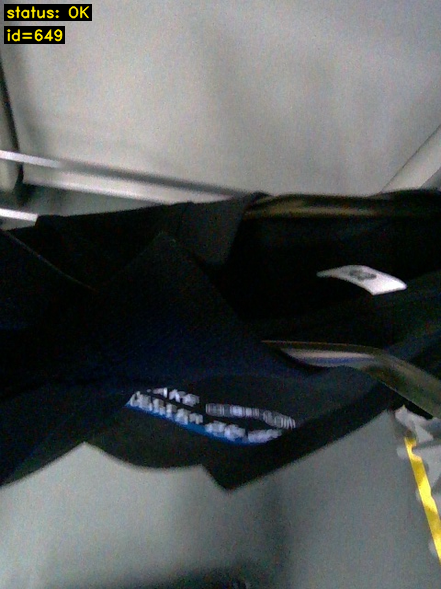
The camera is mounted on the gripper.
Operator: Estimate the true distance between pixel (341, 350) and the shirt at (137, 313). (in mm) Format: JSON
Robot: {"result_mm": 47}
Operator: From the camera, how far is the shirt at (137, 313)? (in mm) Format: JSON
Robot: {"result_mm": 65}
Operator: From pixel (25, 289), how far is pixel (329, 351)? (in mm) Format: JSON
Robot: {"result_mm": 63}
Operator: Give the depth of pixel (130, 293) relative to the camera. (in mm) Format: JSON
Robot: {"result_mm": 66}
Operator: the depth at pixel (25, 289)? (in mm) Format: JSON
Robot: {"result_mm": 58}
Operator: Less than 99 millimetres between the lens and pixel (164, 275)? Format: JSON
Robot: {"result": true}
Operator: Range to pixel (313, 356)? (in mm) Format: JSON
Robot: {"result_mm": 82}
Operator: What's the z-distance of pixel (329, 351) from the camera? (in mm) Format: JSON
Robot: {"result_mm": 83}
